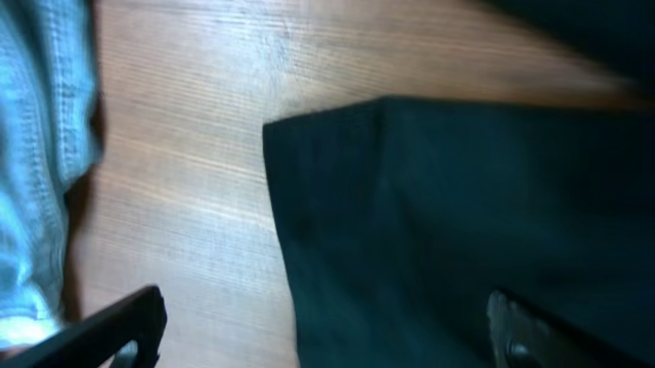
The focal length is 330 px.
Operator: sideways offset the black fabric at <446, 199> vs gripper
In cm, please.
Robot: 5.3 right
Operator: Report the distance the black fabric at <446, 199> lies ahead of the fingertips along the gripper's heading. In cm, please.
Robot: 5.8
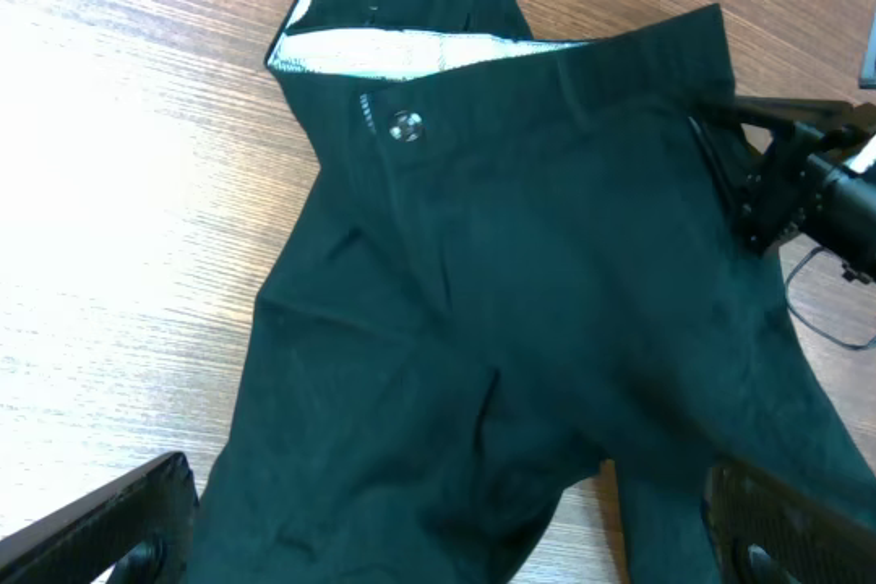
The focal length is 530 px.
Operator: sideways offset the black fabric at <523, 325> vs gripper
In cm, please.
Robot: 4.1 right
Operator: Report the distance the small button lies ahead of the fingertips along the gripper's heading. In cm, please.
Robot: 23.1
